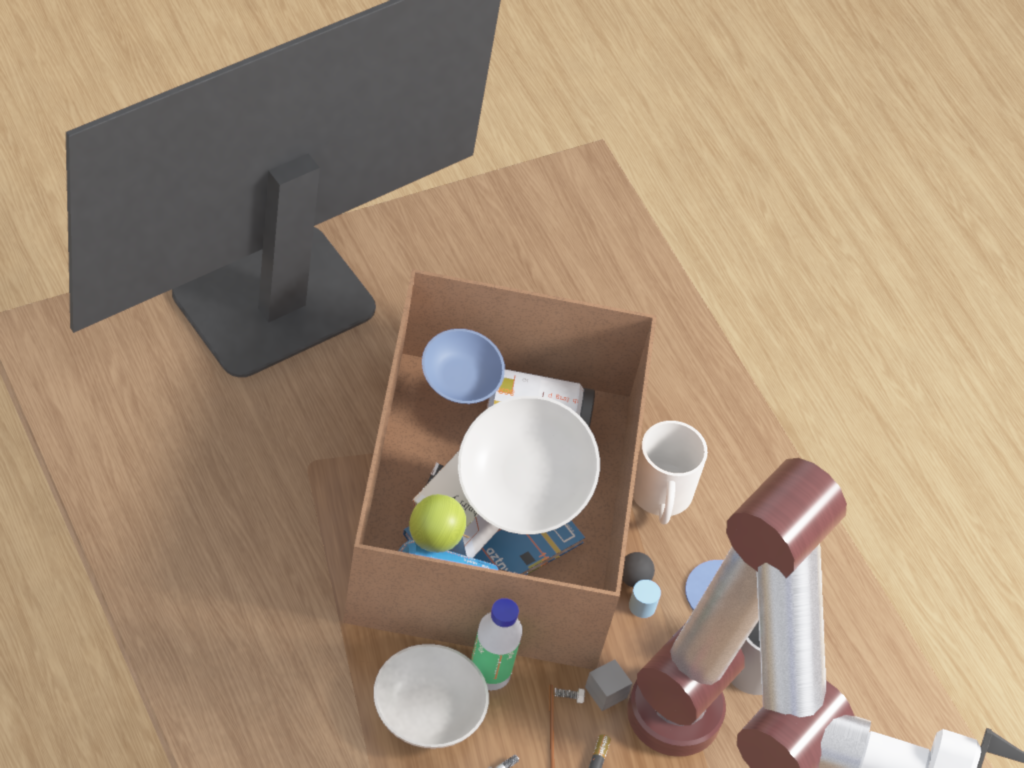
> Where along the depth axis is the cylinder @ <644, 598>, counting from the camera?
2.95 m
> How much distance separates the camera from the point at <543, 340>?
3.09 m
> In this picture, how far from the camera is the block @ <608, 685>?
2.88 m
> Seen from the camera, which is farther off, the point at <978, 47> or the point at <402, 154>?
The point at <978, 47>
